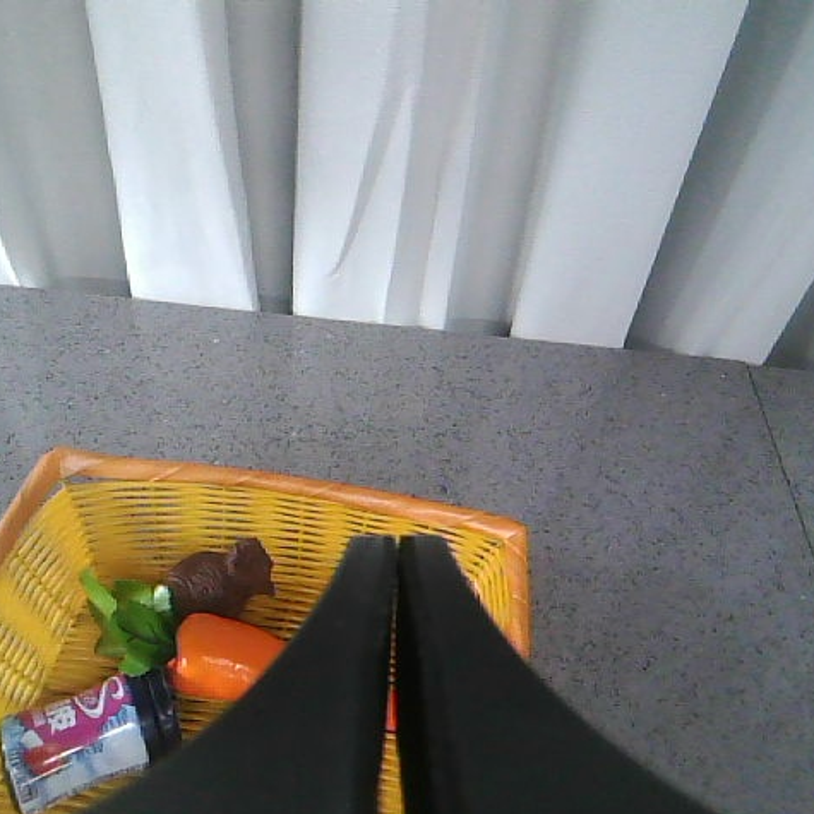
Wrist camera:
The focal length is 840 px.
Q1. If the camera pans left, will the yellow basket @ <11, 646> drift toward the middle of the frame?
A1. yes

Q2. If this photo were flipped top-to-bottom, on which side would the yellow basket @ <11, 646> appear, left or right?
A2. left

